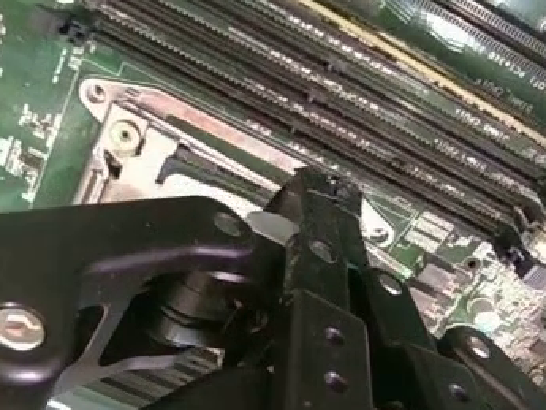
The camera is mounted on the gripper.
<question>Checking: how far is point (374,331) from my camera right now in millimetres?</question>
<answer>108 millimetres</answer>
<question>What depth does the camera see point (317,407) at in millimetres?</question>
<answer>74 millimetres</answer>
<question>What is the distance between the camera and point (13,238) in millimetres?</question>
<answer>81 millimetres</answer>
<question>In terms of distance to the camera, which is greater: point (469,26) or point (418,328)?</question>
<answer>Point (469,26)</answer>
<question>From the camera, how far is point (421,30) in millimetres?</question>
<answer>166 millimetres</answer>
